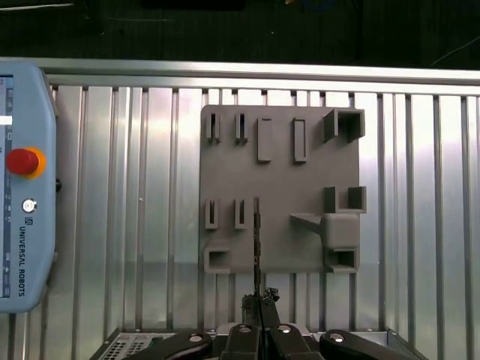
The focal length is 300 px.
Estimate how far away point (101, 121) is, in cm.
38.8
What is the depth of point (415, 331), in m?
0.39
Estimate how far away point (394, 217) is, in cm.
39.6
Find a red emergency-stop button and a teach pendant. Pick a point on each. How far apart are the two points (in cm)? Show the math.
Red emergency-stop button: pixel (22, 160), depth ≈ 32.2 cm
Teach pendant: pixel (26, 248), depth ≈ 33.7 cm
Gap across the image ≈ 10.0 cm
Depth gap = 33.7 - 32.2 = 1.5 cm
Distance = √(gap across the image² + depth gap²) = √(10.0² + 1.5²) = 10.1 cm
